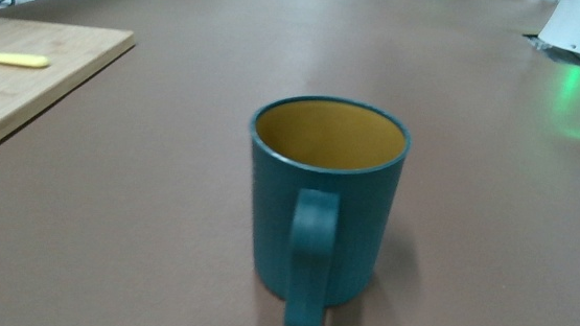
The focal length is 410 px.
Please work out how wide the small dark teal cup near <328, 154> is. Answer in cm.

7 centimetres

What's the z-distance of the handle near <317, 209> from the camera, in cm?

17 centimetres

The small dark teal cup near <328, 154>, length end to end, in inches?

5 inches

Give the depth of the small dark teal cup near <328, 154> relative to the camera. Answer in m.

0.25 metres

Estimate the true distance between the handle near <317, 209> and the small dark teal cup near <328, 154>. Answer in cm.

9 centimetres

